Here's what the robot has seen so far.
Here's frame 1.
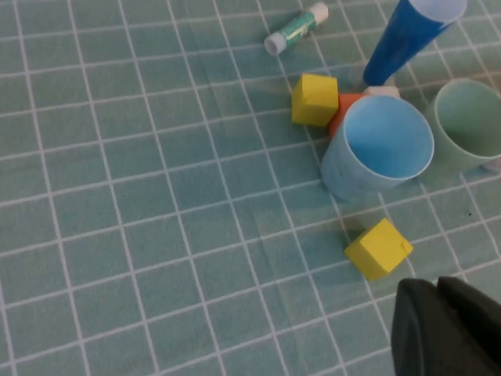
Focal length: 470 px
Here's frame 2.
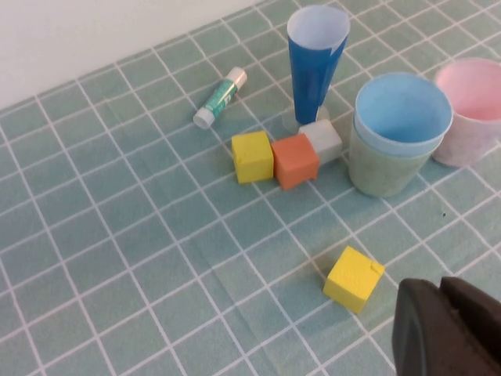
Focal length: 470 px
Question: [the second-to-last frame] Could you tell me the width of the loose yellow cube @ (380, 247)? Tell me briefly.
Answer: The loose yellow cube @ (380, 247) measures 4.8 cm across.

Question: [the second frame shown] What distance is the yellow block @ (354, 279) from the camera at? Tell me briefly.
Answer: The yellow block @ (354, 279) is at a depth of 38.2 cm.

